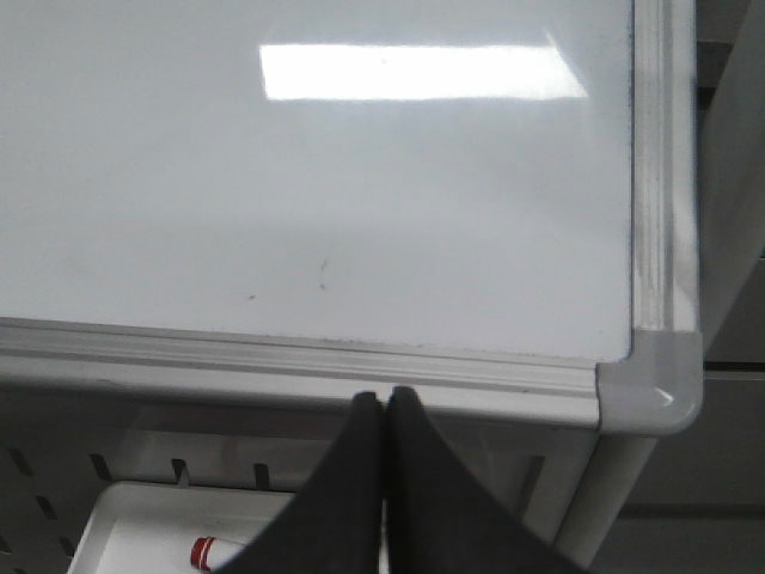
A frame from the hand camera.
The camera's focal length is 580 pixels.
If I want the fingers aimed exactly at the white tray at (145, 539), how do I shift them without going forward? Use cm. Roughly is fine.
=> left: 12 cm / down: 16 cm
Camera-to-white tray at (145, 539) range? Use cm. Roughly is fine.
=> approximately 29 cm
